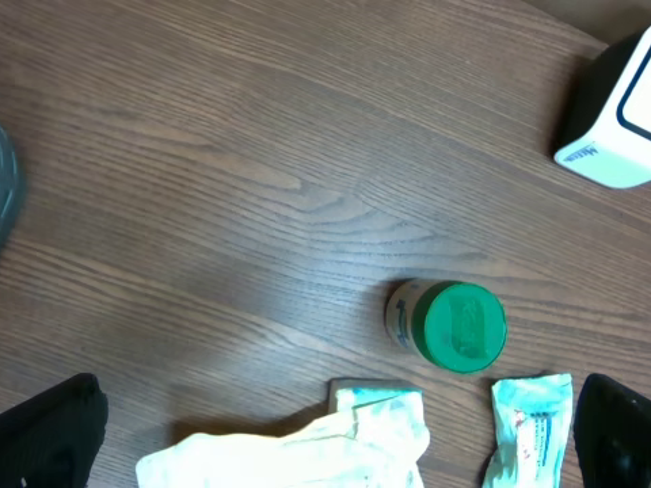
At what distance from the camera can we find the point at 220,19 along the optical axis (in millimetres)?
376

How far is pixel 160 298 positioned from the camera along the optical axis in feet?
1.163

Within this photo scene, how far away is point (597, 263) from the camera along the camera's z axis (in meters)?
0.437

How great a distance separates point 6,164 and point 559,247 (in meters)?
0.463

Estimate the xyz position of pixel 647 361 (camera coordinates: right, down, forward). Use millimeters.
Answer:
(325, 118, 443)

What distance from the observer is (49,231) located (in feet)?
1.117

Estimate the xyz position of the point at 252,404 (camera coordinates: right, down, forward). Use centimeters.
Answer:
(-6.0, 13.4, 36.4)

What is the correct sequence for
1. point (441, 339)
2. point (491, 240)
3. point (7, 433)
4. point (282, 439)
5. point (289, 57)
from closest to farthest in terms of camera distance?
point (7, 433) < point (441, 339) < point (282, 439) < point (289, 57) < point (491, 240)

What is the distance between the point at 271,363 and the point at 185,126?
211mm

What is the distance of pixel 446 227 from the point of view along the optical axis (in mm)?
407

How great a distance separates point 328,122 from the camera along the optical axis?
390mm

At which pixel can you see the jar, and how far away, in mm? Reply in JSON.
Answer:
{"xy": [455, 326], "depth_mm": 312}

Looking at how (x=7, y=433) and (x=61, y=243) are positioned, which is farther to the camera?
(x=61, y=243)

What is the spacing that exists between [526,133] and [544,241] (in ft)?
0.350

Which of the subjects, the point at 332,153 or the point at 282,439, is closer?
the point at 282,439

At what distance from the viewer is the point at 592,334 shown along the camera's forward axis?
43.2 cm

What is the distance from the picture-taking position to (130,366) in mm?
347

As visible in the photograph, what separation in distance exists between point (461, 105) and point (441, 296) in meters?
0.203
